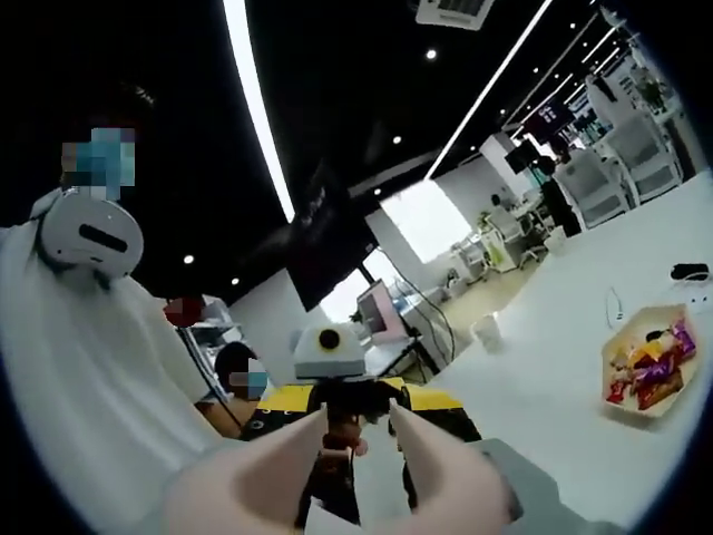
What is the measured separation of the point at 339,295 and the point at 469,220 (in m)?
3.493

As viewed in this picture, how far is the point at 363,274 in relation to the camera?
0.952 m

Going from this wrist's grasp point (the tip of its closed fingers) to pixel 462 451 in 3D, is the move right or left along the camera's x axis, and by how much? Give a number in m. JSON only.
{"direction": "right", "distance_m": 0.018}

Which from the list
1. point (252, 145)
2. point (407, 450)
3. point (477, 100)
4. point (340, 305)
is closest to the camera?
point (407, 450)

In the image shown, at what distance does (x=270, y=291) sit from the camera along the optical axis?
4.420 m

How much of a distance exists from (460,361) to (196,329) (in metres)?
2.445

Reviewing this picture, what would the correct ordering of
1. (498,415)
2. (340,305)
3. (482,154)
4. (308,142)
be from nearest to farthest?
(498,415)
(308,142)
(340,305)
(482,154)

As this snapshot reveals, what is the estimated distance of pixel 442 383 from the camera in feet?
1.901

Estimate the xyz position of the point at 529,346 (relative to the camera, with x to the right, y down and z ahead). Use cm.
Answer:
(40.4, 16.4, 43.5)

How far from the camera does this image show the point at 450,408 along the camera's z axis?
79 mm

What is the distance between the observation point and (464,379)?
20.67 inches

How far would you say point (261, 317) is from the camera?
428.3 centimetres

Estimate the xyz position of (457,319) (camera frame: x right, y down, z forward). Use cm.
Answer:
(148.0, 64.0, 329.9)

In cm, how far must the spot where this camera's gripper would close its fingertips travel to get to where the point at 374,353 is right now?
85.7

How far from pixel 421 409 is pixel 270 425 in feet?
0.188

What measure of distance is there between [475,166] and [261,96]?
5.850 meters

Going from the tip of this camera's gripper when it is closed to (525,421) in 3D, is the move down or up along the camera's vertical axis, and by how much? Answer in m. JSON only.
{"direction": "down", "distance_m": 0.182}

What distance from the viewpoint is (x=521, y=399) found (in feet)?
1.022

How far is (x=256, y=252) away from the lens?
12.537 ft

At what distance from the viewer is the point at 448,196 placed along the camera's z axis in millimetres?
5203

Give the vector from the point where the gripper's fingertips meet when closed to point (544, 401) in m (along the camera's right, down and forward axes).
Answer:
(0.300, 0.155, 0.134)

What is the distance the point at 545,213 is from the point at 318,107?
3743mm

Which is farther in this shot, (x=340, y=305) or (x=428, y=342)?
(x=340, y=305)

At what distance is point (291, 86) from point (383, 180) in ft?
9.581

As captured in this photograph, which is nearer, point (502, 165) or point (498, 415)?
point (498, 415)

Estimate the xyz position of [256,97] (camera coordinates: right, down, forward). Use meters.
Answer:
(-0.701, -1.231, 1.157)

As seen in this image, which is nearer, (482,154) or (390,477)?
(390,477)
